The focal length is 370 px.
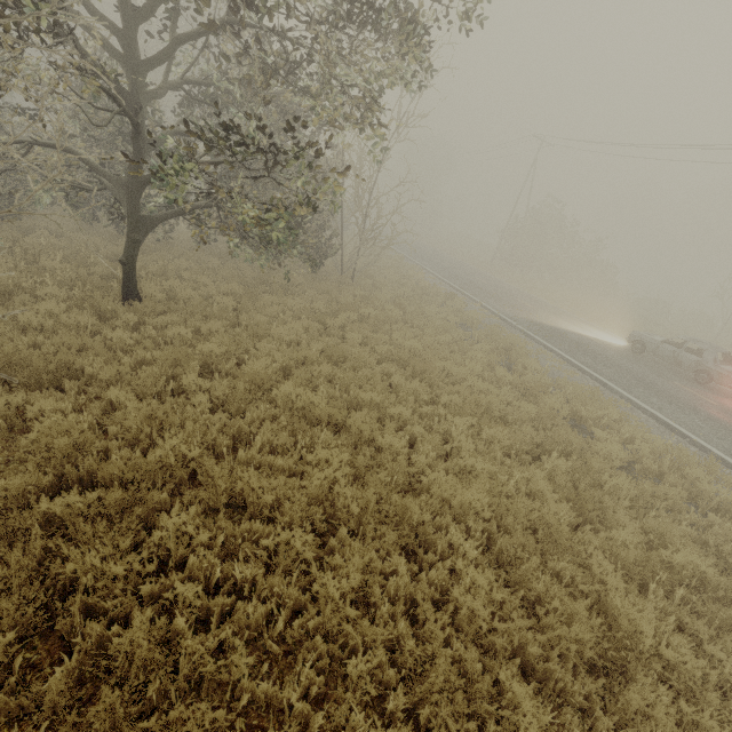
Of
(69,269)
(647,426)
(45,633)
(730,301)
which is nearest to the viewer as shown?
(45,633)

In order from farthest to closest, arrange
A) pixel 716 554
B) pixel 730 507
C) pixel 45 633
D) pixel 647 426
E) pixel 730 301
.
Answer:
pixel 730 301, pixel 647 426, pixel 730 507, pixel 716 554, pixel 45 633

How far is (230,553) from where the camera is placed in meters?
4.28

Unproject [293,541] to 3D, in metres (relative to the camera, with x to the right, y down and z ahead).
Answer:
(-0.80, 1.94, 4.04)

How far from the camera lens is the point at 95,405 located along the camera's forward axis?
18.7 ft

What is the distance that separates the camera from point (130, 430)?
16.8ft

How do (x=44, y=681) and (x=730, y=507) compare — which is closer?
(x=44, y=681)

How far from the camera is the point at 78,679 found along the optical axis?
120 inches

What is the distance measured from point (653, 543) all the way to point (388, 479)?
4.47 m

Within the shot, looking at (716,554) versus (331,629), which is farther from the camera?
(716,554)

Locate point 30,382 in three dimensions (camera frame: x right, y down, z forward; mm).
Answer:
(-5328, 263, 5809)

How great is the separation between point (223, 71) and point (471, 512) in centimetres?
1159

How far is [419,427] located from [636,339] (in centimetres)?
1446

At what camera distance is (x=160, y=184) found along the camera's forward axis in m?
6.43

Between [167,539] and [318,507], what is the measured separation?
6.13ft

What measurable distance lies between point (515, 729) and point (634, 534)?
393 cm

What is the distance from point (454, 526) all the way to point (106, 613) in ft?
13.2

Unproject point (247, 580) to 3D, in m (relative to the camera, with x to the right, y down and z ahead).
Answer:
(-1.28, 2.32, 3.96)

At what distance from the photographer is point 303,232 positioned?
458 inches

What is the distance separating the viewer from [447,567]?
4.51 meters

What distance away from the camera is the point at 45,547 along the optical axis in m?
3.66

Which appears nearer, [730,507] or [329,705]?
[329,705]
